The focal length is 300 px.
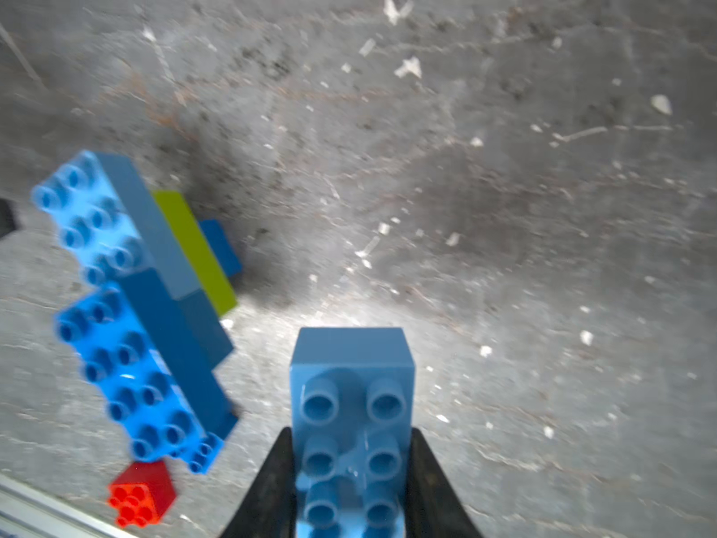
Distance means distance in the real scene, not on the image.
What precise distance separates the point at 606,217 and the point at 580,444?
0.122 metres

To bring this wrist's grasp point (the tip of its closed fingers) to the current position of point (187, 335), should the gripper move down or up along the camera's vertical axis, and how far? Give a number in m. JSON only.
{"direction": "up", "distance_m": 0.026}

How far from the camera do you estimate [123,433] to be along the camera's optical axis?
0.733 feet

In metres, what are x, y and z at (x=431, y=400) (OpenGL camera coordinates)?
(0.044, -0.074, -0.183)

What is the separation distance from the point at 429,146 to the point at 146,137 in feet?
0.520

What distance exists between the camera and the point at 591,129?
142 mm

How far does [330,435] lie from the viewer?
8.0 centimetres

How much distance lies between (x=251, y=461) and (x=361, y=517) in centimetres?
16.1

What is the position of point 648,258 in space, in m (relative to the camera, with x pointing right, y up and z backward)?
(0.144, 0.005, -0.151)

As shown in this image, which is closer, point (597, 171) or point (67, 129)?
point (597, 171)

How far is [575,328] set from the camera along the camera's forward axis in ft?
0.533

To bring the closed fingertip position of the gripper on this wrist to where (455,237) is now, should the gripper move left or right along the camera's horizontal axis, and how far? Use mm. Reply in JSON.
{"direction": "right", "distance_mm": 52}

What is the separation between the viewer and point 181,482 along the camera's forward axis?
225mm

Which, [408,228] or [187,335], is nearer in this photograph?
[187,335]

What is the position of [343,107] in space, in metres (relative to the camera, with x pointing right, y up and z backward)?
(-0.008, 0.077, -0.154)

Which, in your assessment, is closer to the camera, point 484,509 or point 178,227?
point 178,227

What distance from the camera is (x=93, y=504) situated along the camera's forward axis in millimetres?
245

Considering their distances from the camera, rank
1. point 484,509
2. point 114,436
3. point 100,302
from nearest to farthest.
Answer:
1. point 100,302
2. point 484,509
3. point 114,436

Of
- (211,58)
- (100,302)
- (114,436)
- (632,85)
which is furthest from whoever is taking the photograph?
(114,436)

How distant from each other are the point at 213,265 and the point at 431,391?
141 millimetres

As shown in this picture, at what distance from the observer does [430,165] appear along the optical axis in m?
0.154

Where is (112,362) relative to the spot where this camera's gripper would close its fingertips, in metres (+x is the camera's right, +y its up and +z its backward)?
(-0.091, 0.019, -0.015)

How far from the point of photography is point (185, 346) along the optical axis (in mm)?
120

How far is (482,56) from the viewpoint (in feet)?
0.463

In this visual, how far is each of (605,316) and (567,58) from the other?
0.119 meters

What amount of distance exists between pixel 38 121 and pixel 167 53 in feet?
0.313

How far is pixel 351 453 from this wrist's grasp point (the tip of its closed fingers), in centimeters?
1.4
